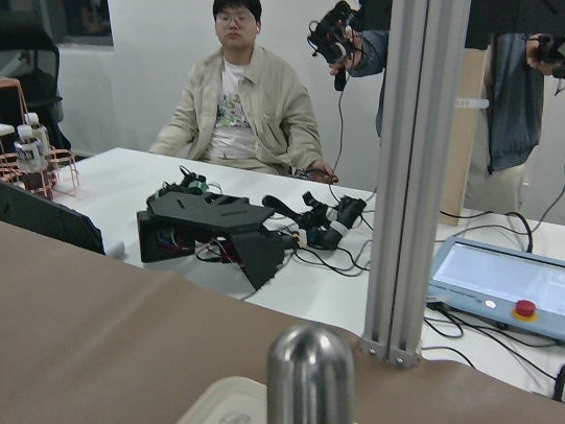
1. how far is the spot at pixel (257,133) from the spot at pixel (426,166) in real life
59.6 inches
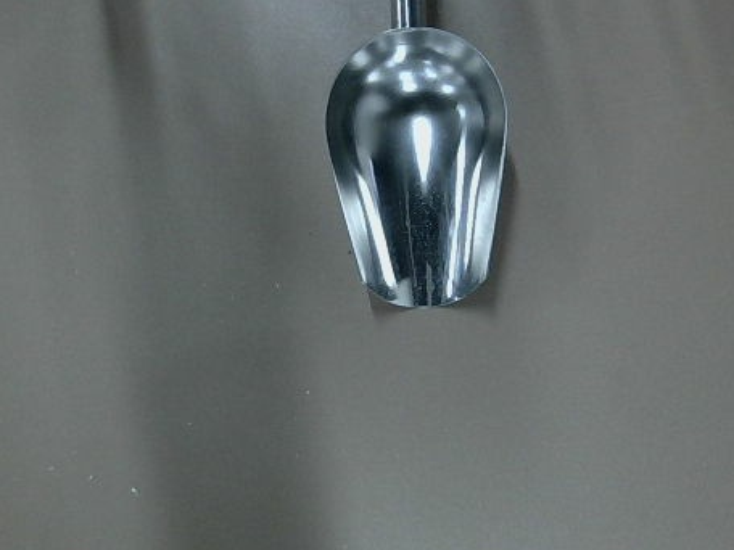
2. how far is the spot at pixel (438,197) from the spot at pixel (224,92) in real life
5.9 inches
